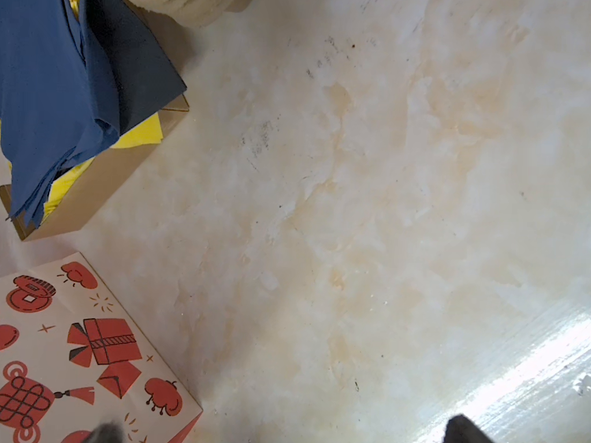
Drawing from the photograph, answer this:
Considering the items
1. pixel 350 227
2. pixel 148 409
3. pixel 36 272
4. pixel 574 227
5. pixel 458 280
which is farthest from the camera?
pixel 36 272

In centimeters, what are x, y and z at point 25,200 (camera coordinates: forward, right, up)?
(33.3, -23.7, 1.7)

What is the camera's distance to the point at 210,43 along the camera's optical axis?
28.8 cm

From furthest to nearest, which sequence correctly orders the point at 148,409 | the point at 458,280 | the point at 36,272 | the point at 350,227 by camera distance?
the point at 36,272 > the point at 148,409 > the point at 350,227 > the point at 458,280

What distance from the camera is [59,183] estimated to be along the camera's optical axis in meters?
0.306

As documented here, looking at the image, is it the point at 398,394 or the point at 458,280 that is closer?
the point at 458,280

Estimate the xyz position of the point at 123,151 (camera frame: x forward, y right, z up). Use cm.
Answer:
(30.6, -13.8, 5.2)

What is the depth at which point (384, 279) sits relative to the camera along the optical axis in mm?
256

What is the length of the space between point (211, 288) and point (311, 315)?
95 millimetres

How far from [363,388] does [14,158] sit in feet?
1.214

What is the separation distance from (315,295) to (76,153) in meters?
0.190

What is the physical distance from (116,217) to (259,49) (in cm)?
21.5

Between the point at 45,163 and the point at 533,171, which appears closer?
the point at 533,171

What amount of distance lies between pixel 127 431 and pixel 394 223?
258mm

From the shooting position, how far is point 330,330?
28.3 cm

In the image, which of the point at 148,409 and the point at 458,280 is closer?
the point at 458,280

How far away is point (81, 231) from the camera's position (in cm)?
40.9

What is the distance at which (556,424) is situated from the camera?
22.3cm

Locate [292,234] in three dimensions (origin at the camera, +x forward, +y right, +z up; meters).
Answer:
(0.284, -0.003, -0.009)

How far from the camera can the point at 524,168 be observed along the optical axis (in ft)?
0.683

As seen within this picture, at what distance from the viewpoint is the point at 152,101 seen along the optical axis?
0.250m

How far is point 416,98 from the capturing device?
227 millimetres

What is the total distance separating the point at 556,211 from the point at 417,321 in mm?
97
